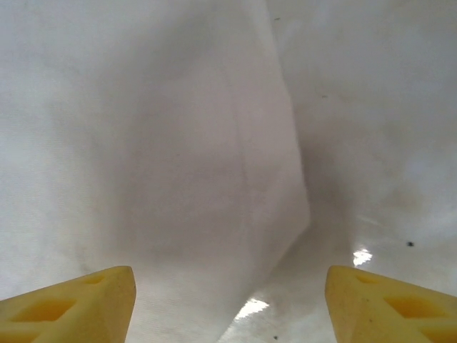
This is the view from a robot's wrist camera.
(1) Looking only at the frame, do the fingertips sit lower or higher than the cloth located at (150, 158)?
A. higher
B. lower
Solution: B
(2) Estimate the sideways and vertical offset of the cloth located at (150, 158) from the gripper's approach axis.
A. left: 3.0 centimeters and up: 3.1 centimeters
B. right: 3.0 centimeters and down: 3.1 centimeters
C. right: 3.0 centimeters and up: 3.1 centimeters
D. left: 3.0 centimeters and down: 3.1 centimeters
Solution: A
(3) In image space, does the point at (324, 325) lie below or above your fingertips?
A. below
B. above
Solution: A
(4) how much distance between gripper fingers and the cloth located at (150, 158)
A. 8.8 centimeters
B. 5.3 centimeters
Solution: B
